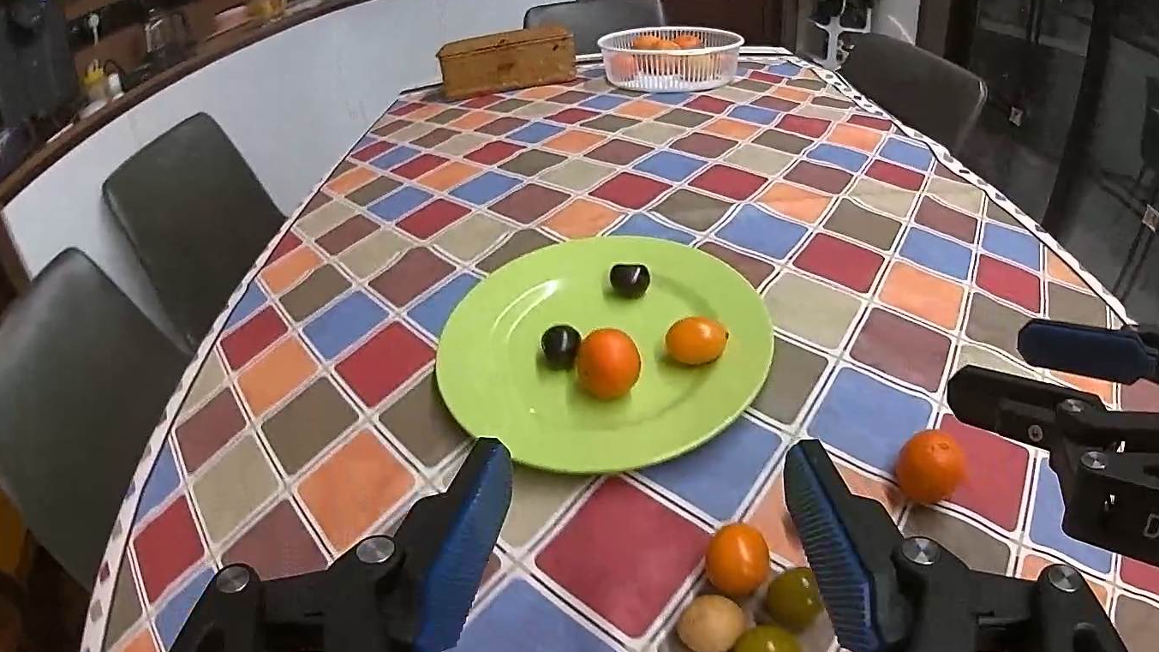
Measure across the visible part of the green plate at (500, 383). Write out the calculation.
Physical size ≈ 21.6 cm
Edge pixels: (436, 355), (773, 355)
Apparent size = 773 - 436 = 337 px
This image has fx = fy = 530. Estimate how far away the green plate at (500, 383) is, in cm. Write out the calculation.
Distance = focal length * physical size / apparent size = 530 * 21.6 / 337 = 34.0 cm
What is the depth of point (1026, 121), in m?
1.321
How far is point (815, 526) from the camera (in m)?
0.094
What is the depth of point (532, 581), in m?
0.230
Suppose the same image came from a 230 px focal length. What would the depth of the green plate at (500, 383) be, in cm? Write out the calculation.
Distance = focal length * physical size / apparent size = 230 * 21.6 / 337 = 14.7 cm
